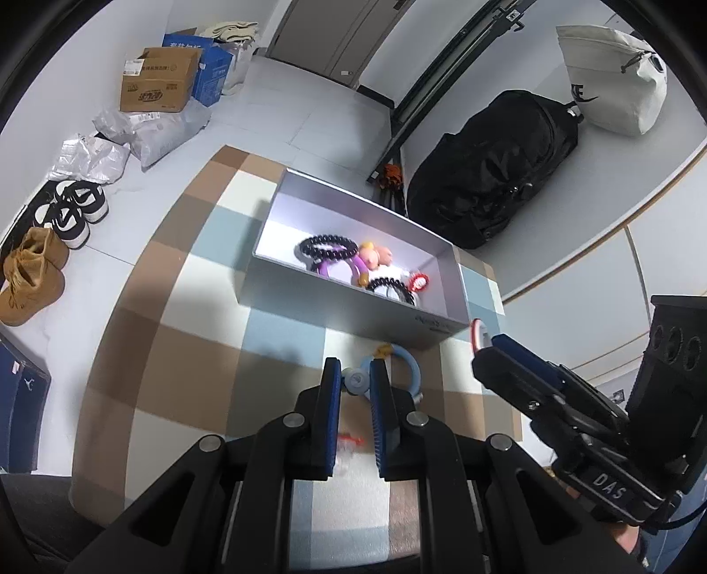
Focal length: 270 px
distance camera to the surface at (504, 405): 28.0 centimeters.
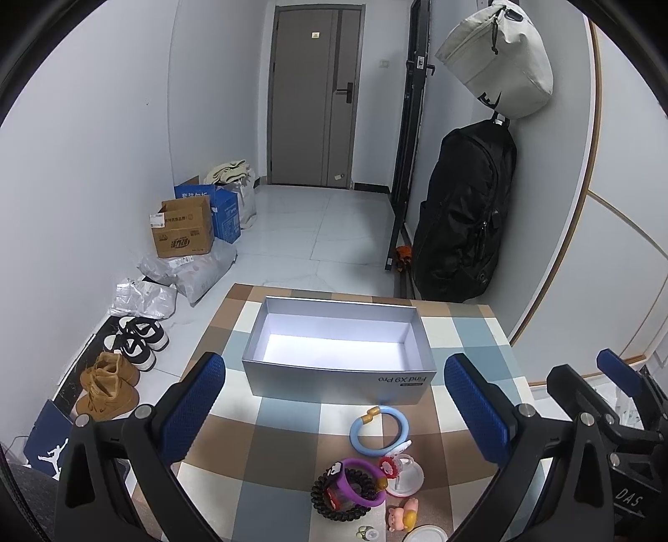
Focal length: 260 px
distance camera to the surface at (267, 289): 39.7 centimeters.
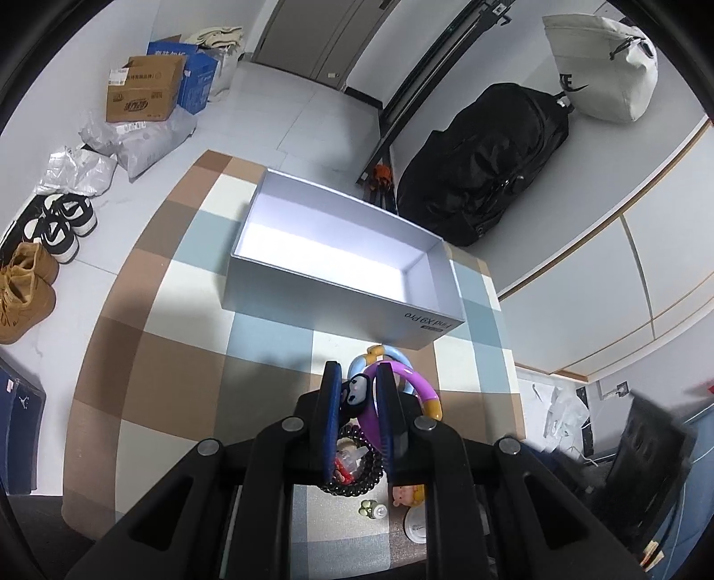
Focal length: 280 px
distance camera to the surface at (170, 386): 13.9 centimeters.
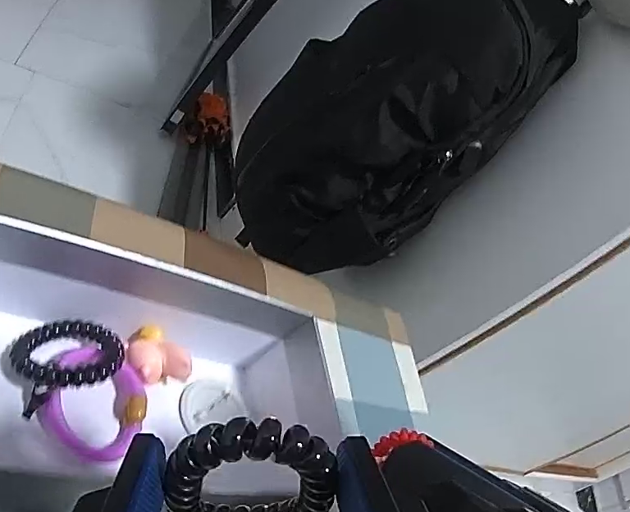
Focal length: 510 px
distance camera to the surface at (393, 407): 36.1 centimeters.
